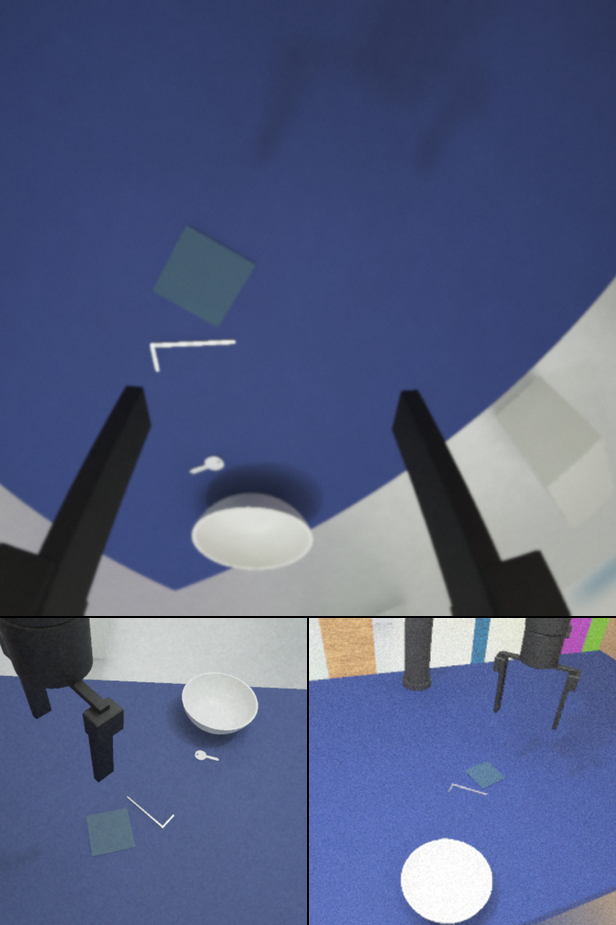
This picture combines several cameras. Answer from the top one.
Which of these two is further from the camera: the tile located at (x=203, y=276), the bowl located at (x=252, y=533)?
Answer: bowl
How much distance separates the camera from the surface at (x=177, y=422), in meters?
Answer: 0.364
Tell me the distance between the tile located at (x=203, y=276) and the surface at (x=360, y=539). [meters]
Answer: 1.594
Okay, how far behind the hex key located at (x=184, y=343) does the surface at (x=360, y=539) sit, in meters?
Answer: 1.113
